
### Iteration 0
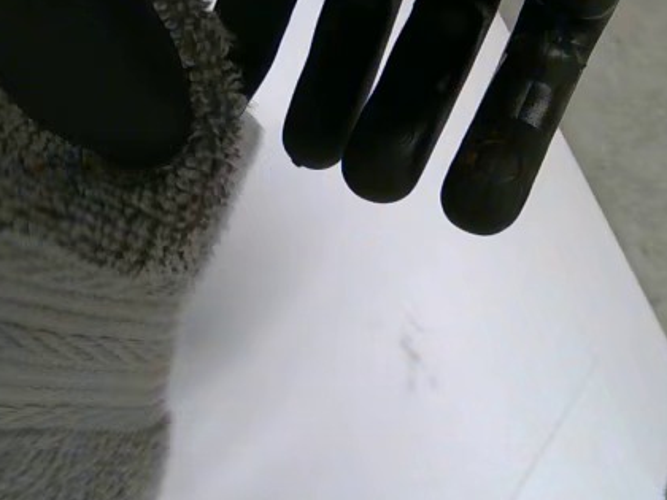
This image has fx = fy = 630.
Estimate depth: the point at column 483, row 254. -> roughly 45.9 centimetres

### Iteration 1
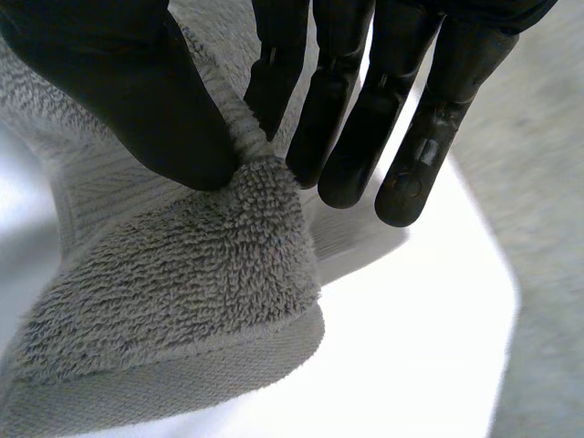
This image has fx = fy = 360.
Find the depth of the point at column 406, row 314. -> roughly 31.3 centimetres
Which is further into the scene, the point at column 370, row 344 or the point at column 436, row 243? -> the point at column 436, row 243

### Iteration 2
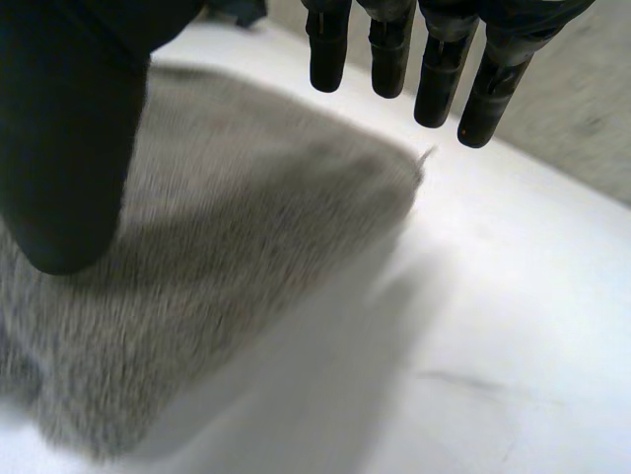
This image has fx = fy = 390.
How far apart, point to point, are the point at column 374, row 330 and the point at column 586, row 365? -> roughly 12.8 centimetres
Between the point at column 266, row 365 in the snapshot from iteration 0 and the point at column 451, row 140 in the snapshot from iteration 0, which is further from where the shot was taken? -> the point at column 451, row 140 in the snapshot from iteration 0
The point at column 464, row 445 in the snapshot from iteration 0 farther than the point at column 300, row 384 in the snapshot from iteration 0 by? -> roughly 7.0 centimetres

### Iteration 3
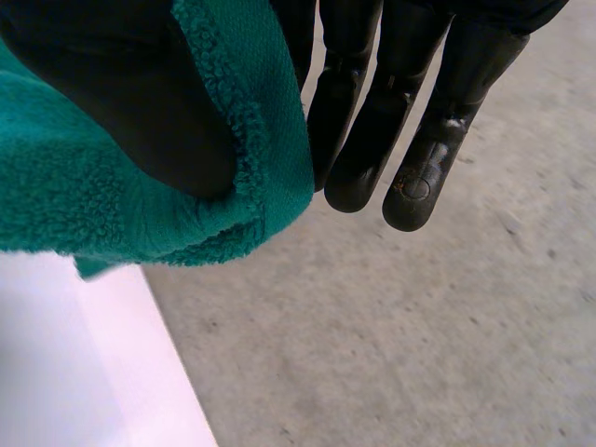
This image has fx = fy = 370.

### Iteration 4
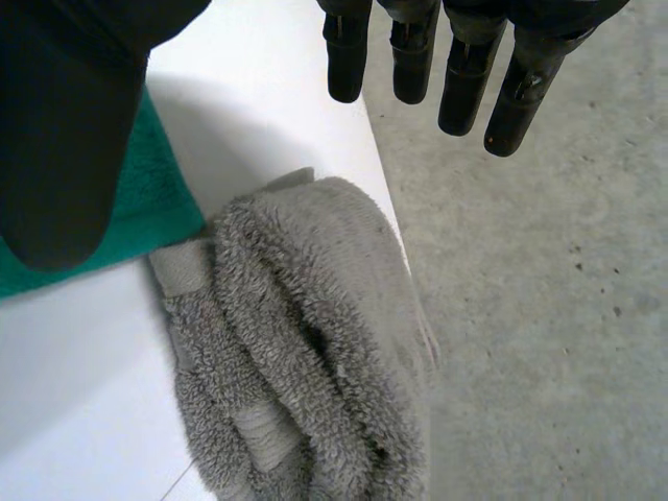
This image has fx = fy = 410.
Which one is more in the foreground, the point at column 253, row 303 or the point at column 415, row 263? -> the point at column 253, row 303
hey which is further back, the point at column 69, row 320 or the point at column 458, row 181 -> the point at column 458, row 181
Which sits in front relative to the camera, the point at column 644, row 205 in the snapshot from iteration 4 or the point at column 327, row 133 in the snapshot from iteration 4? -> the point at column 327, row 133 in the snapshot from iteration 4
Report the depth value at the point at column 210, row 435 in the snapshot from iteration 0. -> roughly 26.2 centimetres
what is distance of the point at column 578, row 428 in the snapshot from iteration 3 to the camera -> roughly 50.1 centimetres
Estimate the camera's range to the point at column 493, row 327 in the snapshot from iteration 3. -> roughly 54.0 centimetres
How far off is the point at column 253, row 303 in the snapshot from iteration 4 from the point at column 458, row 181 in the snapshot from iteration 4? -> roughly 43.8 centimetres
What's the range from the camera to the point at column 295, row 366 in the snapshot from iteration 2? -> roughly 15.8 centimetres
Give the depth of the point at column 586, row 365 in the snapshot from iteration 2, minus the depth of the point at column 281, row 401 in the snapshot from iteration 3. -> -36.4 centimetres
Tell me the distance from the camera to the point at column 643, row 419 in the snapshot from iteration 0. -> roughly 56.4 centimetres
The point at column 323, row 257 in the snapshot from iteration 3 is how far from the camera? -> roughly 60.2 centimetres
